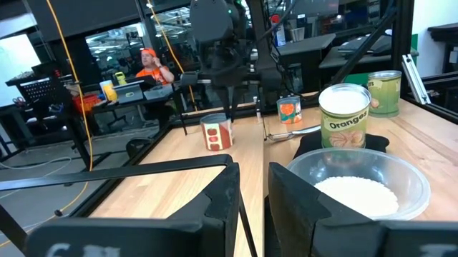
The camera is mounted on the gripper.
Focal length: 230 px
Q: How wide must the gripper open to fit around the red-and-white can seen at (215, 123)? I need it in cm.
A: Somewhere near 5.8 centimetres.
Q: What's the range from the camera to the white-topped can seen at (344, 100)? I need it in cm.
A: Estimated at 32.8 centimetres.
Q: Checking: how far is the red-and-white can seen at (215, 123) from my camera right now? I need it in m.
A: Estimated at 0.459 metres.
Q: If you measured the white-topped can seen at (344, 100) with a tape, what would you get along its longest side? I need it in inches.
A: Somewhere around 3.8 inches.
